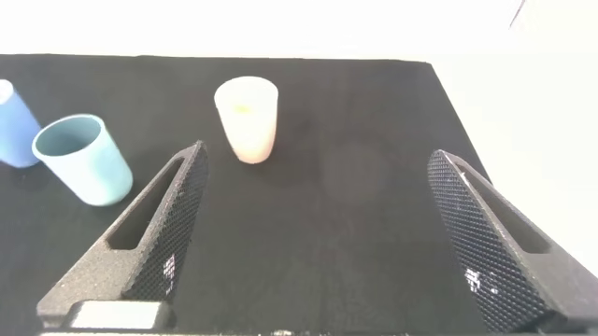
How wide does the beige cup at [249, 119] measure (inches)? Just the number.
2.8
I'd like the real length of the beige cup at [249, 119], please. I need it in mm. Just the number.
119
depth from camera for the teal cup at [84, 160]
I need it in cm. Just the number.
33.1
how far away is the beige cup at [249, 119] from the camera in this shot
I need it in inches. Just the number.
14.6
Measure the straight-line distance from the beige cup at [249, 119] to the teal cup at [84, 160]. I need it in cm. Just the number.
18.7
